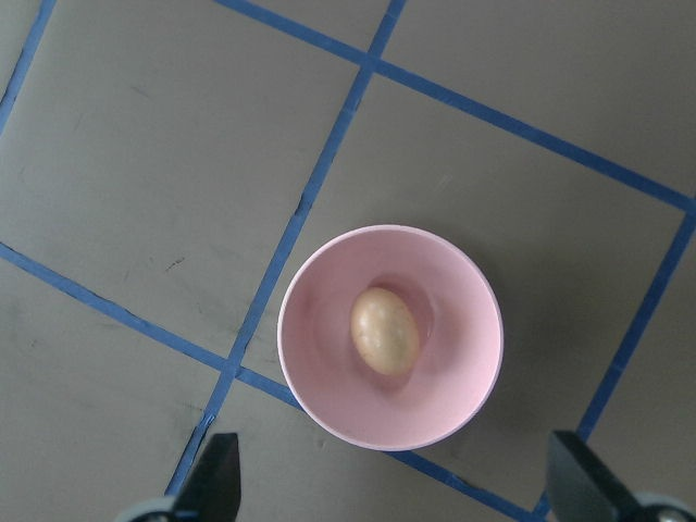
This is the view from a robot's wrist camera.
Ignoring sideways offset, the tan egg is ahead of the fingertips along the gripper's pointing direction by 173 millimetres.
